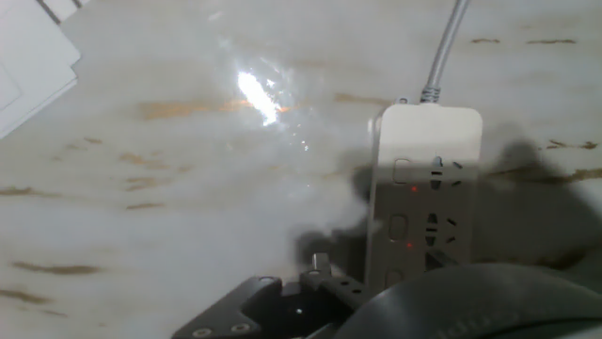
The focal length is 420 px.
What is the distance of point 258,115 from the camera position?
1.101 ft

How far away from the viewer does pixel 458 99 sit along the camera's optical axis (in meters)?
0.34

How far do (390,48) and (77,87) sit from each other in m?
0.24

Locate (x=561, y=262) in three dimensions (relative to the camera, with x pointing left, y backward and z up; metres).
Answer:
(-0.208, -0.350, -0.074)

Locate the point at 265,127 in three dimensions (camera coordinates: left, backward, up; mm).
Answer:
(33, -337, 35)

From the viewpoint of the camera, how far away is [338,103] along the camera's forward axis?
33.6 centimetres

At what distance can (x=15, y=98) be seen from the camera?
33.0 centimetres

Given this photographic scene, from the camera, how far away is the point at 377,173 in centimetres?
31.3

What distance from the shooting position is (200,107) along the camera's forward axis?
1.097 feet

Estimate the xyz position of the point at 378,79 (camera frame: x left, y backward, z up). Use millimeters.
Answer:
(-56, -335, 72)

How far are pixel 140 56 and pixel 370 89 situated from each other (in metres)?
0.18

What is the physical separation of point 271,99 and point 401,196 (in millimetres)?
125

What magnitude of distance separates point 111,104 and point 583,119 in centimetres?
37.3

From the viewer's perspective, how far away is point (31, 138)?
33.3 centimetres

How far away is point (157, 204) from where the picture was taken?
340mm

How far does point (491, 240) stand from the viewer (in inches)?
13.67

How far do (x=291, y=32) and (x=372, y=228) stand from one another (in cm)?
16.3

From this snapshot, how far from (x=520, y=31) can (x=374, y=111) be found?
12.9 cm
